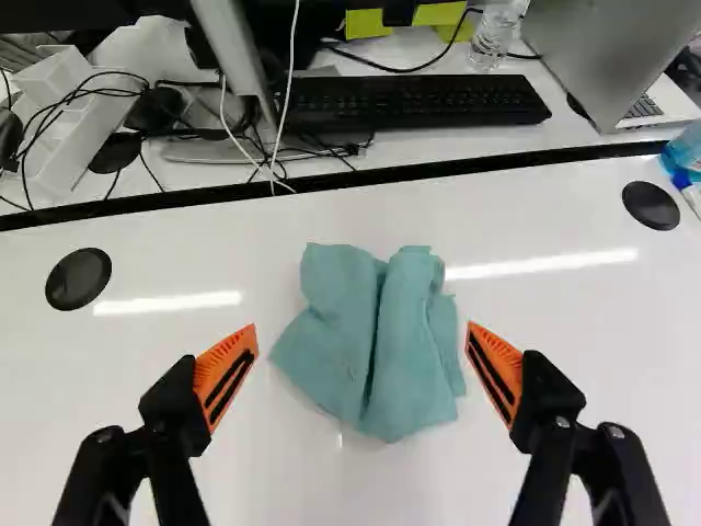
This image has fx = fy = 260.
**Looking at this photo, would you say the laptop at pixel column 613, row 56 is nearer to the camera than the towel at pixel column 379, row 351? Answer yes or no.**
no

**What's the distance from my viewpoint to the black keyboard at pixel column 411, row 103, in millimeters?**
425 mm

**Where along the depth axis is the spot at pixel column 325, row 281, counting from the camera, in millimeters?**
301 mm

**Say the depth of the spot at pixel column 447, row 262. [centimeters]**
35.1 cm

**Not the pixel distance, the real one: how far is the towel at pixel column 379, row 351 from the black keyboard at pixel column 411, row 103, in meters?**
0.393 m

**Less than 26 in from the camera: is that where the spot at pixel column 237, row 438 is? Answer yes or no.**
yes

